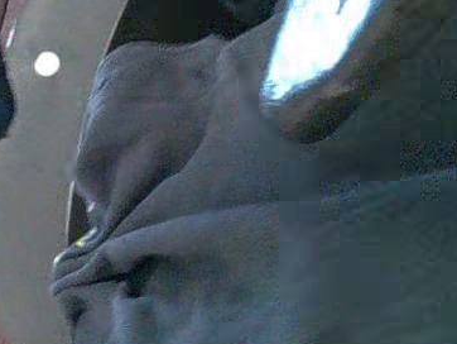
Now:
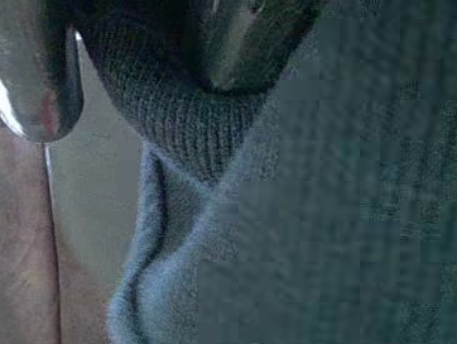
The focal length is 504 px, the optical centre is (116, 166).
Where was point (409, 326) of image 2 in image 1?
out of view
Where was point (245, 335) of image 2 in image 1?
out of view
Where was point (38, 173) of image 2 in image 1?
out of view
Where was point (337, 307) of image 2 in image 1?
out of view
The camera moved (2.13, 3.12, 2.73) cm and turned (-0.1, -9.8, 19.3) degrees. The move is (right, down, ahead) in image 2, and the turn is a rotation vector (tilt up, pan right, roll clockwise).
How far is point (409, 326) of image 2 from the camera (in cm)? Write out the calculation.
Match in image 1: out of view, so can't triangulate
Depth by eye ≈ 5.9 cm
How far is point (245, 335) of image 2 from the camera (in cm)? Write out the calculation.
Match in image 1: out of view, so can't triangulate
Depth by eye ≈ 7.0 cm
